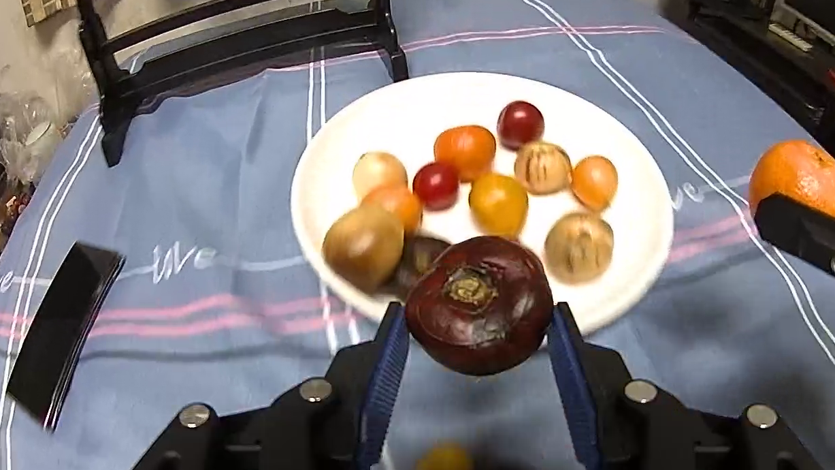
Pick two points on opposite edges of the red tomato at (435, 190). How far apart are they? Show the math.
True span ≈ 3.2 cm
Edge pixels: (435, 161), (435, 210)
Apparent span = 210 − 161 = 49 px
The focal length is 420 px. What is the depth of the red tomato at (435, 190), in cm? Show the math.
Distance from the camera = focal length × true span ÷ apparent span = 420 × 3.2 ÷ 49 = 27.4 cm
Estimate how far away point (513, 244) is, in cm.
12.3
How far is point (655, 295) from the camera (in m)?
0.24
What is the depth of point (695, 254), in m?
0.27
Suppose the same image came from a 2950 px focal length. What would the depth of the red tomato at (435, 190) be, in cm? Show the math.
Distance from the camera = focal length × true span ÷ apparent span = 2950 × 3.2 ÷ 49 = 192.7 cm
